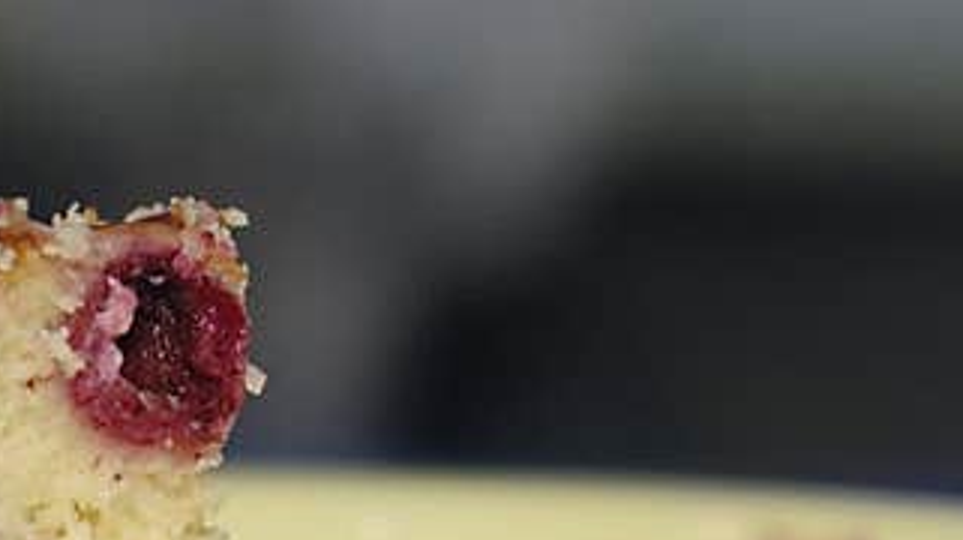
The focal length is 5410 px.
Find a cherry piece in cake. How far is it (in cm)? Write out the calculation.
Location: (160, 352)
Edge pixels: (148, 250), (172, 445)
Span in pixels = sqrt((172 - 148)^2 + (445 - 250)^2) = 196 px
Actual span: about 1.7 cm
Distance = focal length * actual span / span in pixels = 5410 * 1.7 / 196 = 46.9 cm
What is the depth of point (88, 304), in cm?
46.1
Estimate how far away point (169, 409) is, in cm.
46.7
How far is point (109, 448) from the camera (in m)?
0.46
